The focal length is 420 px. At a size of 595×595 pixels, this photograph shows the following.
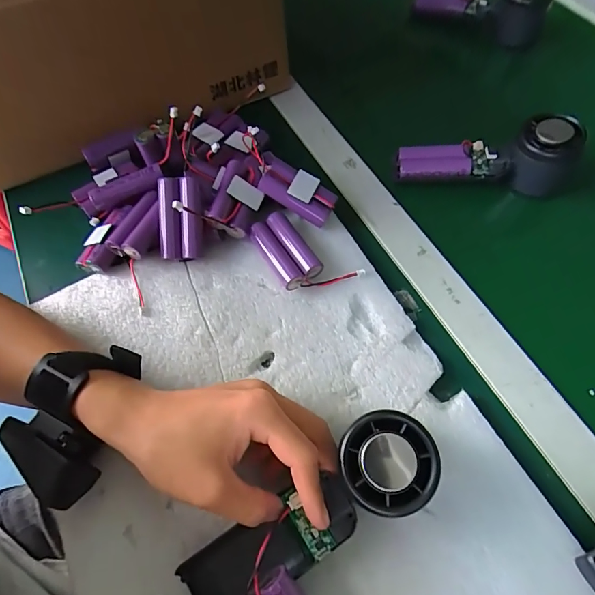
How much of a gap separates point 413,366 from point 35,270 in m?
0.335

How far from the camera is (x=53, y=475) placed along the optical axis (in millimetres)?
248

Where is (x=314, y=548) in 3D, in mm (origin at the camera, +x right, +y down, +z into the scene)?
(10, 144, 239)

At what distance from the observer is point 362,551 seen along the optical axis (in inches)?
9.97

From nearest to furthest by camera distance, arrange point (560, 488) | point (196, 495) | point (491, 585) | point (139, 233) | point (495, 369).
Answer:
point (196, 495), point (491, 585), point (560, 488), point (495, 369), point (139, 233)

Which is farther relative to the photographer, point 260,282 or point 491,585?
point 260,282

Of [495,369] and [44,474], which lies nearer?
[44,474]

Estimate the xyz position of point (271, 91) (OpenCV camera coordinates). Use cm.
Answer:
(-2.9, -23.5, 47.3)

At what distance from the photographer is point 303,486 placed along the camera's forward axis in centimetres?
23.0

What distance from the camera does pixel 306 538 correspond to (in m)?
0.241

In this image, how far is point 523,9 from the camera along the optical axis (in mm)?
493

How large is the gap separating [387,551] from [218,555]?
103 mm

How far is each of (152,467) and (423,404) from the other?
0.600ft

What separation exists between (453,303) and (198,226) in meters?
0.226

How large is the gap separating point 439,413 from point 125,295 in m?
0.262

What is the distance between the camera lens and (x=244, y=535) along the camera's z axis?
0.248m

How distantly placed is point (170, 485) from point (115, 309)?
16.8cm

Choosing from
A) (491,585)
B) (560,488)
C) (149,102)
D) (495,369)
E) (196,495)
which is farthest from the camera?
(149,102)

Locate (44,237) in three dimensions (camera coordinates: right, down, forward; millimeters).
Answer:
(-240, -56, 393)

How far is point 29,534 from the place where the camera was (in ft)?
1.263

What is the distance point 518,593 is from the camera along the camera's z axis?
0.796 ft

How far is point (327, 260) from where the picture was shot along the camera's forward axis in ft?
1.173
